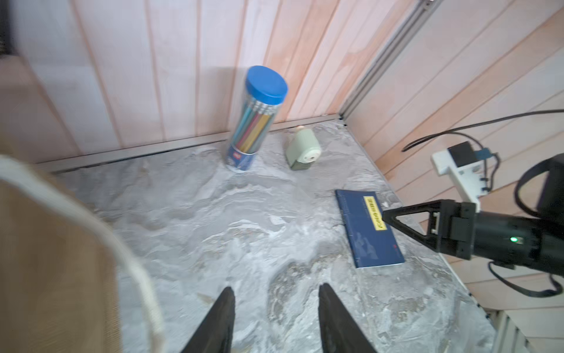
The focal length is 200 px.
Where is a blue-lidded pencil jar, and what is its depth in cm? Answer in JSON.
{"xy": [265, 83], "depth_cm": 28.8}
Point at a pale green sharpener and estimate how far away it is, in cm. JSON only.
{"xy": [304, 148], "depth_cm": 44.4}
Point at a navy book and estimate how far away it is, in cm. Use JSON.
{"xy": [374, 248], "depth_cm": 46.7}
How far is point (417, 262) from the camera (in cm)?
51.2
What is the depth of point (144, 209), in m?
0.337
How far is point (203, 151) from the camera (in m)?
0.434
